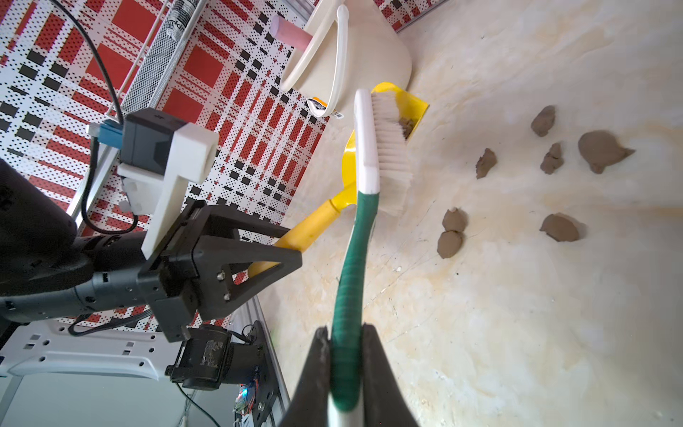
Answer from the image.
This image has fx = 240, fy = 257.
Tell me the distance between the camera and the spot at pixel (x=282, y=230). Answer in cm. approximately 22.5 cm
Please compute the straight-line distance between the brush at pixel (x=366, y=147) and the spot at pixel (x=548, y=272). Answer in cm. approximately 17.2 cm
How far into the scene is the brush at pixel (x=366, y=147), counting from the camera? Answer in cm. approximately 12.9 cm
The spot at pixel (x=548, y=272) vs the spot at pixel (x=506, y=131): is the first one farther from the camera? no
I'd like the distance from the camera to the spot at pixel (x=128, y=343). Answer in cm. approximately 36.3 cm
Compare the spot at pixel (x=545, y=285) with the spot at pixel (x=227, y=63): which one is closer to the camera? the spot at pixel (x=545, y=285)
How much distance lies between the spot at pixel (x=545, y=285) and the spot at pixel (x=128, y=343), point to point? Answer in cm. approximately 53.4 cm
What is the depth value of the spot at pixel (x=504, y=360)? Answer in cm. approximately 18.4 cm
